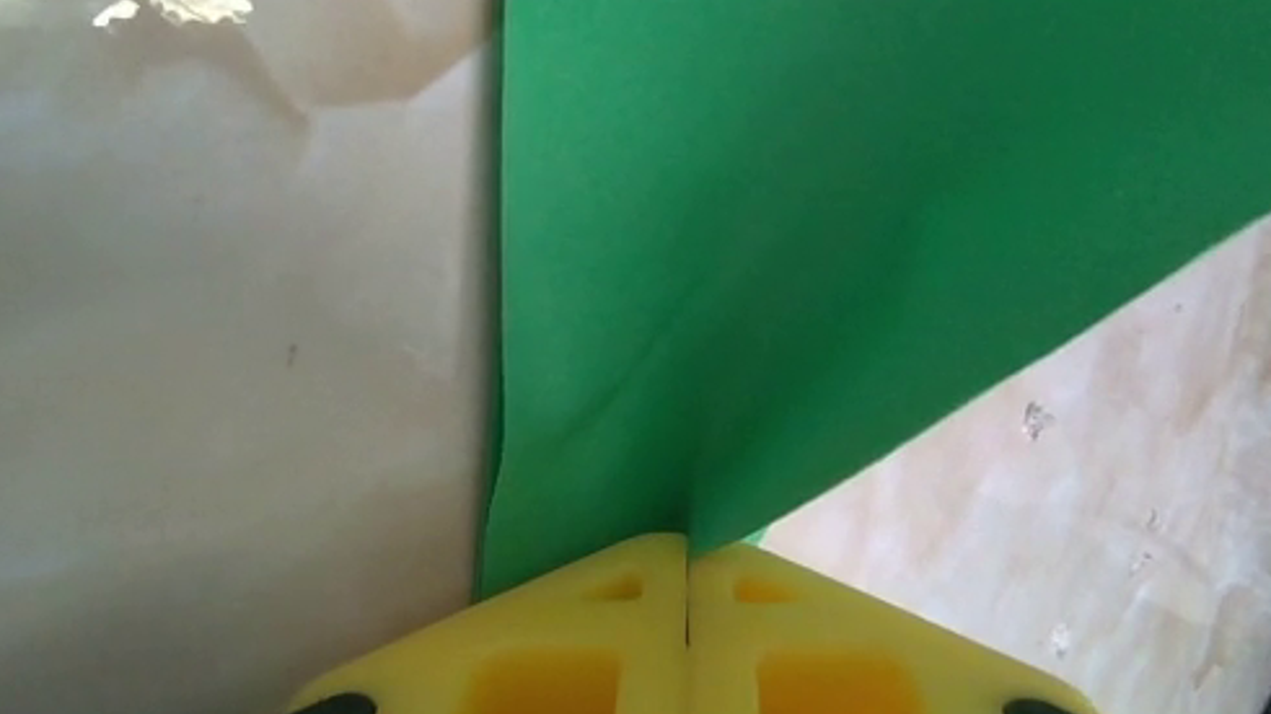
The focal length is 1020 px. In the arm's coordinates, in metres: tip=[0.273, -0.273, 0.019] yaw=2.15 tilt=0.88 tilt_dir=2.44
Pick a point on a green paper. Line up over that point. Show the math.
Green paper: pixel (806, 210)
Where the gripper would land: (644, 566)
Offset right in the picture ≈ 0.011 m
Offset up in the picture ≈ 0.035 m
Picture right, in the arm's axes = (cos(yaw), sin(yaw)) = (cos(2.15), sin(2.15)) = (-0.547, 0.837)
Picture up, in the arm's axes = (-sin(yaw), cos(yaw)) = (-0.837, -0.547)
Move = offset right · picture right + offset up · picture up = 0.011 · (-0.547, 0.837) + 0.035 · (-0.837, -0.547) = (-0.035, -0.010) m
Target = tip + move = (0.273, -0.273) + (-0.035, -0.010) = (0.238, -0.283) m
Distance to move = √((-0.035)² + (-0.010)²) = 0.036 m
Already lined up (within 0.02 m)? 0.036 ≥ 0.02, so no
